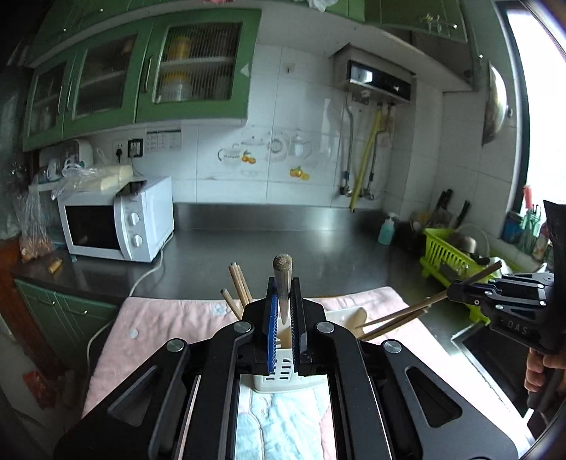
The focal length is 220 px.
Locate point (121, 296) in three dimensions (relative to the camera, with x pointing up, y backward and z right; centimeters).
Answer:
(-19.6, -47.9, -47.4)

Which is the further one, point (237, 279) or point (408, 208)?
point (408, 208)

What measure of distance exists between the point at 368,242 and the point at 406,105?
2.493 ft

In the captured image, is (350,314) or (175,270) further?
(175,270)

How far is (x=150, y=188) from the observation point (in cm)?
61.6

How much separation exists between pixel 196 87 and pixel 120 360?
849 millimetres

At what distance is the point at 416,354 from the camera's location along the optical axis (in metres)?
0.38

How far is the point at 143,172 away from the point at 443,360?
129.5cm

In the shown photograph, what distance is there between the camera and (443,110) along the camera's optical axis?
2.730 ft

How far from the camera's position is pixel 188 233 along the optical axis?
0.92 meters

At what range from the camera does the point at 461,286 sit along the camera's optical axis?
156 millimetres

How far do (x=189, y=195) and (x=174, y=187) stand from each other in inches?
3.25

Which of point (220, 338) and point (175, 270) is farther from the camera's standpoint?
point (175, 270)

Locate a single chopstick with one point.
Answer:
(282, 272)

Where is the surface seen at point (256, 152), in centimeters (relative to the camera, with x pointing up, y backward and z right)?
(34.4, -93.5, -12.9)

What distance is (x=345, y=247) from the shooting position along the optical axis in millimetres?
957

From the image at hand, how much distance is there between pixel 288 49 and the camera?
2.491ft

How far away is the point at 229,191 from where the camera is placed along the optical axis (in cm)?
97.8
